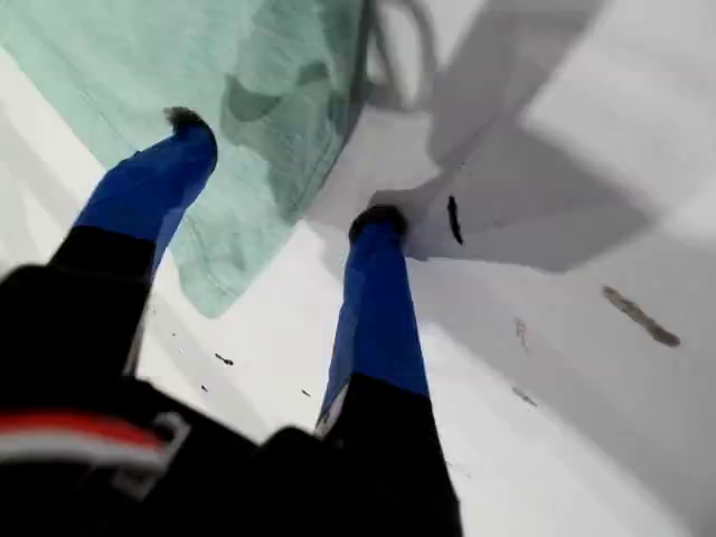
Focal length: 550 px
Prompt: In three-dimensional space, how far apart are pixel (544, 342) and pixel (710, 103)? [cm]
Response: 6.5

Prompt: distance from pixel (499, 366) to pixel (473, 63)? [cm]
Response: 7.9

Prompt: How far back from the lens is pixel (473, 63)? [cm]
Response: 11.9

